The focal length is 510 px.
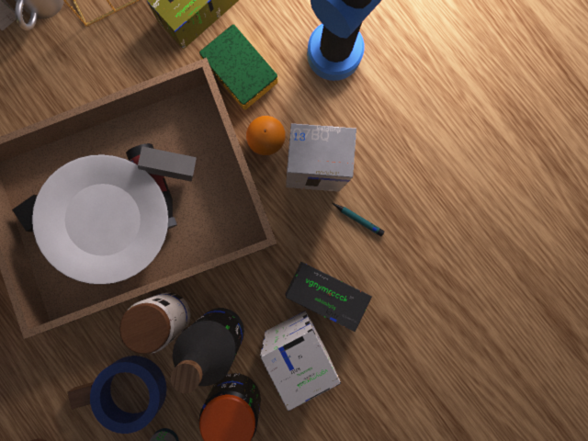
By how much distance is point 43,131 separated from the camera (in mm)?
768

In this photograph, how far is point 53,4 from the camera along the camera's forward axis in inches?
32.15

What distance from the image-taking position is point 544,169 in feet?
2.765

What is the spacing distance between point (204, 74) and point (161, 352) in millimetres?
448

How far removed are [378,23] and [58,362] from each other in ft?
2.501

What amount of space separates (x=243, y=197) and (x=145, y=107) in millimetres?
220

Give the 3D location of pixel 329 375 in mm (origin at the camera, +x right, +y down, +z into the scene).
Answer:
(42, 187, 620)

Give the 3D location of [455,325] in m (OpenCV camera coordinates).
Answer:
(0.255, 0.167, 0.825)

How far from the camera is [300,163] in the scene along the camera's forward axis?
2.200ft

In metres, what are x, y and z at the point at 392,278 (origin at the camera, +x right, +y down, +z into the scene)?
(0.157, 0.093, 0.827)

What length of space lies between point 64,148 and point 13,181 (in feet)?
0.331

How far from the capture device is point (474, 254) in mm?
832

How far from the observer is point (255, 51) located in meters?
0.808

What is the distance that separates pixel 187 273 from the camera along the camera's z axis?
745mm

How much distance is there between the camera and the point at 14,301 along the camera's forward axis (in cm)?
73.6

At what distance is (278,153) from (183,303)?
28.4 centimetres

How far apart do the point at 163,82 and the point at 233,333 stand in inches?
15.25

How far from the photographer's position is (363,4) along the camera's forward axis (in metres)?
0.616
